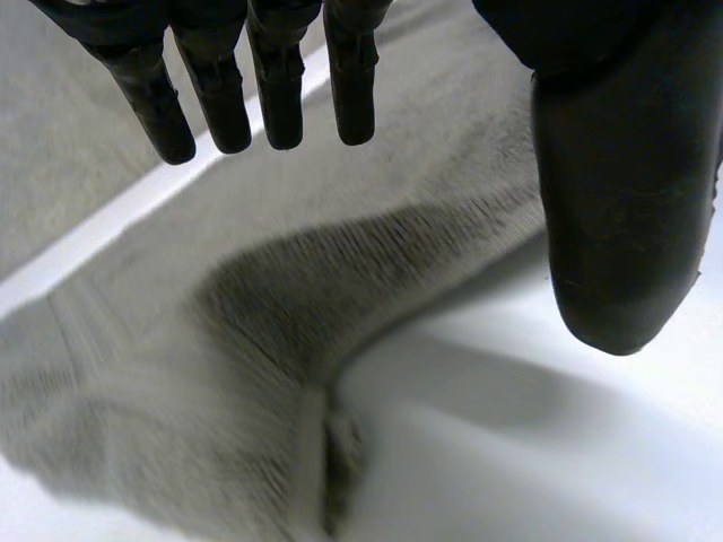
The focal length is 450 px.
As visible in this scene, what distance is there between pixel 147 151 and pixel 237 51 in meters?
0.22

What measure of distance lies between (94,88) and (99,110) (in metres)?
0.03

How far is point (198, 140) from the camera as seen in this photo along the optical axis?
26.35 inches

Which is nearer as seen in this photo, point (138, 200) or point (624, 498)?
point (624, 498)

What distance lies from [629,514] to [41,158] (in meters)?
0.69

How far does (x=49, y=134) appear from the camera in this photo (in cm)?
56.3

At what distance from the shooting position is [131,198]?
23.75 inches

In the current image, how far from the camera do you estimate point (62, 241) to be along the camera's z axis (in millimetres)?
578

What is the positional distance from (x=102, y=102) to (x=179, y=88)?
110mm

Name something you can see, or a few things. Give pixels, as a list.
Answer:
- towel (226, 373)

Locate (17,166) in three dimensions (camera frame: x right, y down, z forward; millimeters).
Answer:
(-430, -135, 548)

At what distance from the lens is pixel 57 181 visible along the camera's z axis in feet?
1.89

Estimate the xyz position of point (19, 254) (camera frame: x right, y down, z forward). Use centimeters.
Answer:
(-43.8, -2.6, 56.2)

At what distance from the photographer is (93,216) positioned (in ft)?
1.98

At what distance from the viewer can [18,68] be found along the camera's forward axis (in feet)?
1.75

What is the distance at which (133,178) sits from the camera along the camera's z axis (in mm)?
636
